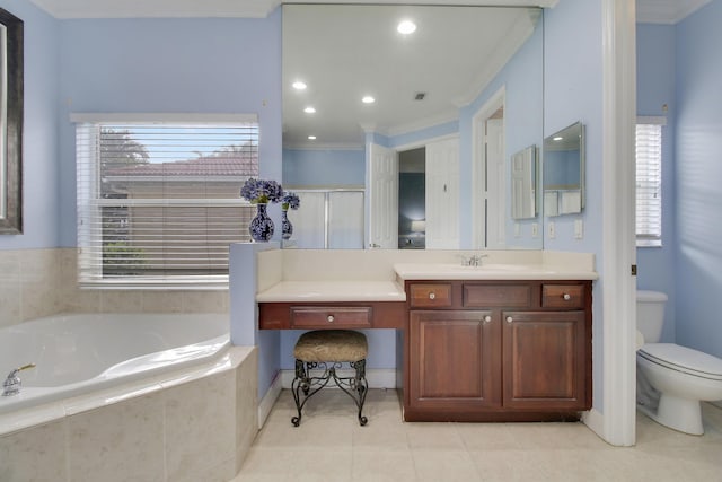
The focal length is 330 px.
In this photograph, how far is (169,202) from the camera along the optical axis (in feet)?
7.76

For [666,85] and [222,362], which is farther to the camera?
[666,85]

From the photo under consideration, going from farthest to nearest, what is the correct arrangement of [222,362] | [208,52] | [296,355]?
1. [208,52]
2. [296,355]
3. [222,362]

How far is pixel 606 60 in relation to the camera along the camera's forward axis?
1.70 meters

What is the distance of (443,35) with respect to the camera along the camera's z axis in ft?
7.44

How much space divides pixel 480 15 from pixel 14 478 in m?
3.25

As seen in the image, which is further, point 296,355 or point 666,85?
point 666,85

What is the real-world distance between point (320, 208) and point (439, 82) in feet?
4.01

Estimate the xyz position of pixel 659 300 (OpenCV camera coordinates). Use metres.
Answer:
(1.96, 0.39, 2.18)

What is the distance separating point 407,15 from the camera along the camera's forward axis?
7.38ft

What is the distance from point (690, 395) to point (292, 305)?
219 cm

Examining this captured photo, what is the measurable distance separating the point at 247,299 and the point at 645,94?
10.2 ft

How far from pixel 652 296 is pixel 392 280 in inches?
67.5

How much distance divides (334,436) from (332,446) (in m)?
0.09

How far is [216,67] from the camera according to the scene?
233 centimetres

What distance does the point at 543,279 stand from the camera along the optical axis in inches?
73.2

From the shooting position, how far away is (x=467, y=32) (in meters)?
2.29

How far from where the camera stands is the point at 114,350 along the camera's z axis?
7.14 feet

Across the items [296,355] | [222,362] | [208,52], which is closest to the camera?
[222,362]

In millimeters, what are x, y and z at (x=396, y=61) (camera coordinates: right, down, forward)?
(248, -1252, 2316)

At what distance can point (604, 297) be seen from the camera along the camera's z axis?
1.77 meters

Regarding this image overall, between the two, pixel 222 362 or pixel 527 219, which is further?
pixel 527 219

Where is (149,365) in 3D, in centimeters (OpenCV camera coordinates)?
(-90, 53, 142)
